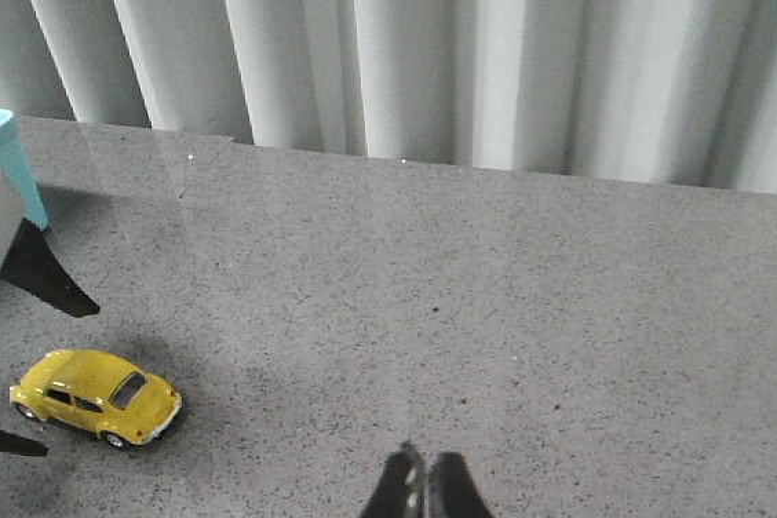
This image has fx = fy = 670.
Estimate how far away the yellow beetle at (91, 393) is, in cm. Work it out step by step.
Actual span ~ 9.9 cm
Opposite edges: (26, 371), (171, 420)
Span in pixels = sqrt((171 - 26)**2 + (420 - 371)**2) = 153 px
Distance = focal length * actual span / span in pixels = 670 * 9.9 / 153 = 43.4 cm
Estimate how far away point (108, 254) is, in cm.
56.5
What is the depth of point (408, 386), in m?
0.449
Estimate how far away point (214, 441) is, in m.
0.419
